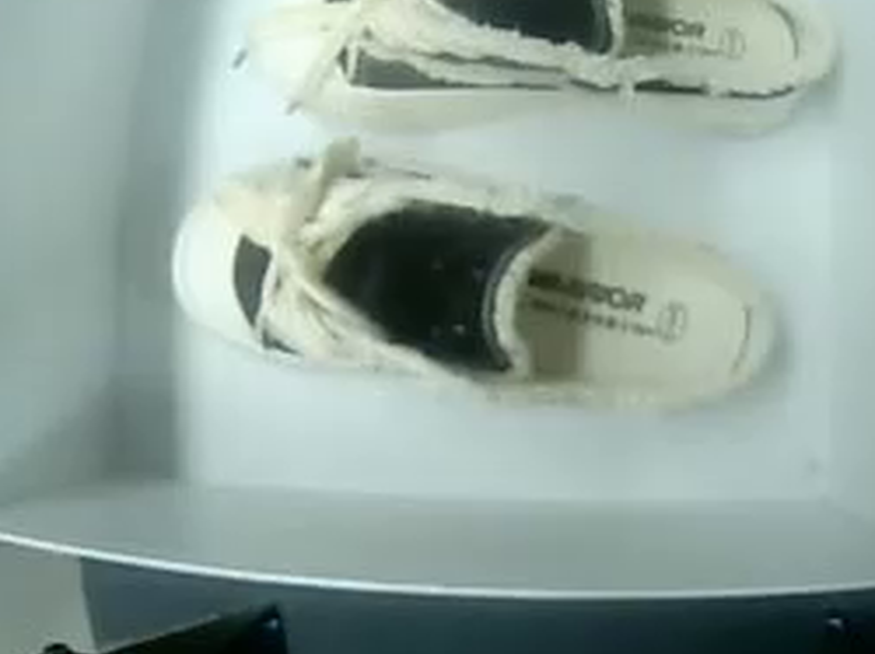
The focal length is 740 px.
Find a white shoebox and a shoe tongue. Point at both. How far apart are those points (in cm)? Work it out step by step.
White shoebox: at (103, 428), depth ≈ 32.9 cm
Shoe tongue: at (432, 271), depth ≈ 27.8 cm
Gap across the image ≈ 19.7 cm
Depth gap = 32.9 − 27.8 = 5.1 cm
Total distance = √(gap across the image² + depth gap²) = √(19.7² + 5.1²) = 20.3 cm
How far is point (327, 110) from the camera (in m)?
0.330
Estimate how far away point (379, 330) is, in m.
0.269
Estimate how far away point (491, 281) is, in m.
0.267
